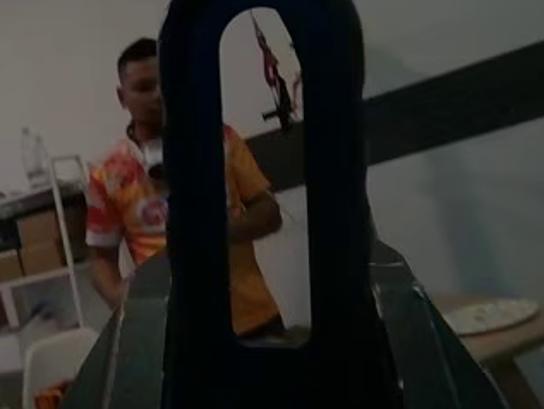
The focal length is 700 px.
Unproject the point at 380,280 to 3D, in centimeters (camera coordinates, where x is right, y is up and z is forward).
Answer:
(1.3, -0.9, 8.8)

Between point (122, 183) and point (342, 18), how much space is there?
1.489 m

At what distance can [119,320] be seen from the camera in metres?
0.085

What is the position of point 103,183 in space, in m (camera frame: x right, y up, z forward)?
(-0.380, 0.047, 1.544)

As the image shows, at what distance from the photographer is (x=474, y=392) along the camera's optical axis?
79mm

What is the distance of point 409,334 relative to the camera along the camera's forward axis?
0.267 ft

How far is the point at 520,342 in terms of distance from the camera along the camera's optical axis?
3.641 ft

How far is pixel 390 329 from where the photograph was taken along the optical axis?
0.082 meters

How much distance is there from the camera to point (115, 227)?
1558mm

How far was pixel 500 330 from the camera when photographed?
1.187 metres

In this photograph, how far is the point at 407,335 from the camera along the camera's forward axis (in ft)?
0.266

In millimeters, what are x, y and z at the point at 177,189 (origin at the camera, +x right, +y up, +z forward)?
(-12, 2, 86)

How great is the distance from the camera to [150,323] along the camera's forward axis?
0.263ft

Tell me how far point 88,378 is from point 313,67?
0.043m
